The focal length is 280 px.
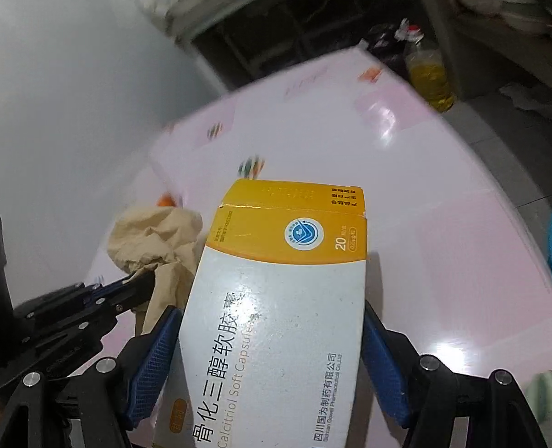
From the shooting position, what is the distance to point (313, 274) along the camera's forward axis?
11.4 centimetres

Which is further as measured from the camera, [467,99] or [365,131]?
[467,99]

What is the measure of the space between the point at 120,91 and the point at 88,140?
0.744 ft

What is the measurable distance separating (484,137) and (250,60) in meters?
1.324

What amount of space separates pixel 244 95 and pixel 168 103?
464mm

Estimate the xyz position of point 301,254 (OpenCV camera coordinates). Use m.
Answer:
(0.011, 0.013, 0.120)

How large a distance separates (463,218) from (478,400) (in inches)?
5.17

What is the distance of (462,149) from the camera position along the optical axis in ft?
0.614

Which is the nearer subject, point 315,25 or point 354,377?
point 354,377

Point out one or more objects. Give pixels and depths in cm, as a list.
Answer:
- oil bottle (429,77): 84.6 cm

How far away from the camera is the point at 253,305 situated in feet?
0.354

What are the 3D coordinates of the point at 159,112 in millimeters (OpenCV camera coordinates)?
(-380, -374, 824)

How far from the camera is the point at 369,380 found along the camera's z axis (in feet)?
0.417

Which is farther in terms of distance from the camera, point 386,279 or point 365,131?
point 365,131

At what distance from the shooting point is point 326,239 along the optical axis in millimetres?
123

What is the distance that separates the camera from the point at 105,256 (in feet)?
1.416

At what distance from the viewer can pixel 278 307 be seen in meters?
0.106

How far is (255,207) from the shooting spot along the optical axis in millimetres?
138
